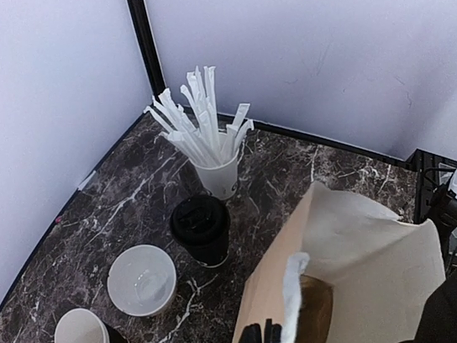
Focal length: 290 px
> Up or down in the image: which way must the black lid move to reach the low white bowl at (x=141, y=281)?
down
> Does the black lid measure less than 18 cm in width? (yes/no)
Yes
> Picture the camera frozen in place: which way must the low white bowl at (x=141, y=281) move to reach the horizontal centre of the image?
right
